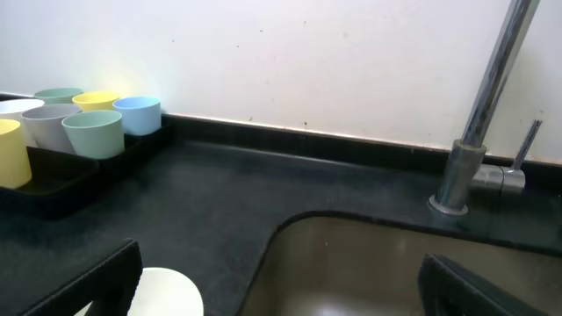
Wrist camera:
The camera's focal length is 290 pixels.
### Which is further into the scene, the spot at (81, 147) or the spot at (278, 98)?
the spot at (278, 98)

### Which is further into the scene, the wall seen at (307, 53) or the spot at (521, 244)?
the wall seen at (307, 53)

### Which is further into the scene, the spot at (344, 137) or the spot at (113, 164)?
the spot at (344, 137)

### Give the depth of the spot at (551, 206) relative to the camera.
0.403 metres

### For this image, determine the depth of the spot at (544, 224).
0.368 metres

